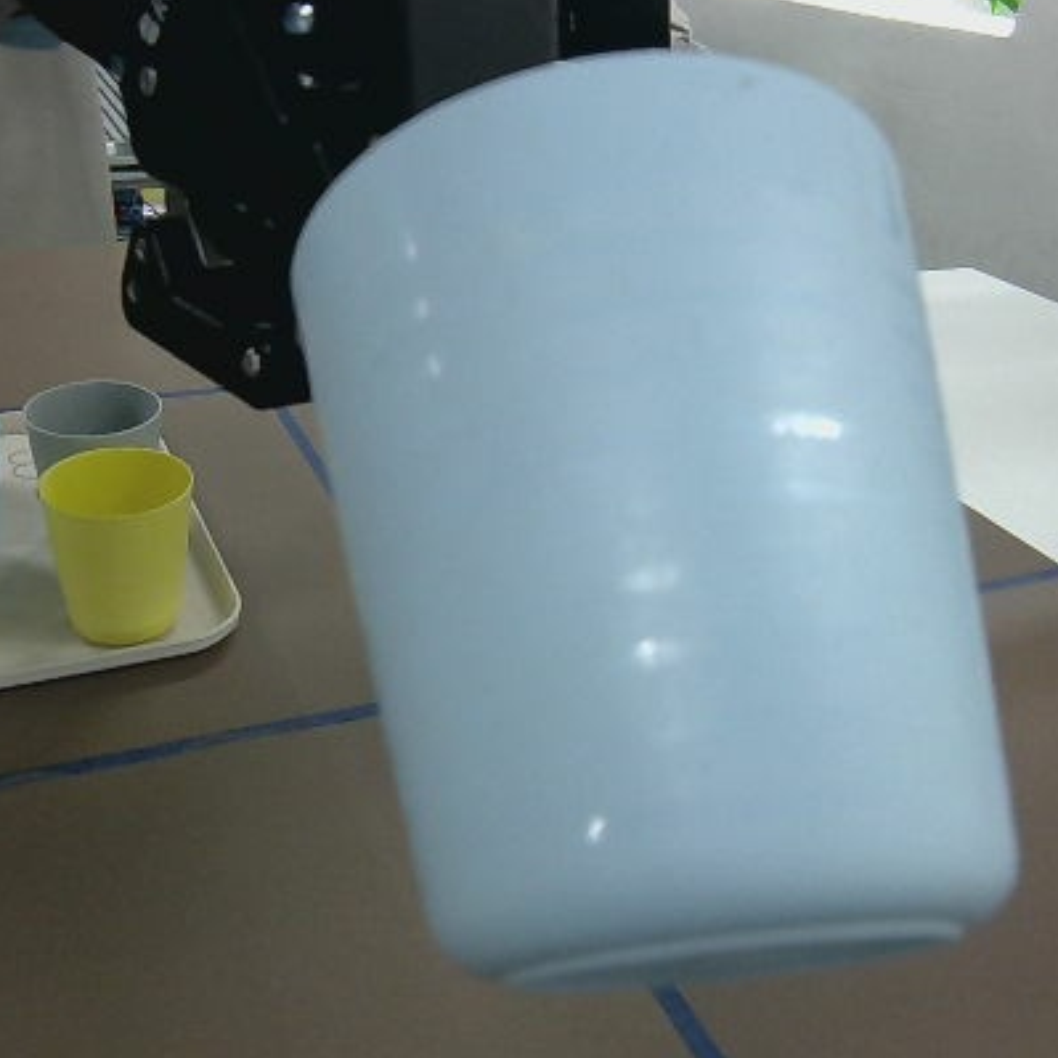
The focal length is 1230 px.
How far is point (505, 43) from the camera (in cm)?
19.2
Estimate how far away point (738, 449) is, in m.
0.130
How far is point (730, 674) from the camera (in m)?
0.124
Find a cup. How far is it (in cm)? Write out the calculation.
Pixel: (117, 505)
Edge pixels: (116, 449), (116, 645)
Size in pixels = 645 - 449 = 196 px
True size ≈ 10.3 cm
Depth = focal length * true size / size in pixels = 1230 * 10.3 / 196 = 64.6 cm
